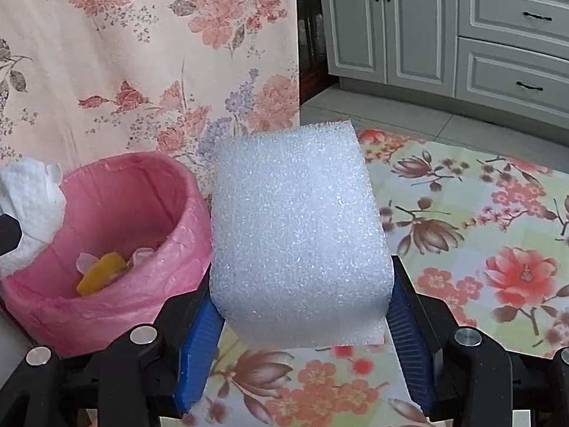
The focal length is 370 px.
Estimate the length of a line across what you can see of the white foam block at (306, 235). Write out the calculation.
Actual size ≈ 4.9 cm
Edge pixels: (213, 242), (382, 230)
Apparent size = sqrt((382 - 213)^2 + (242 - 230)^2) = 169 px
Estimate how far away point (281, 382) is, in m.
0.253
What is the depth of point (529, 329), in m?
0.248
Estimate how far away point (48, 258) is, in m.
0.368
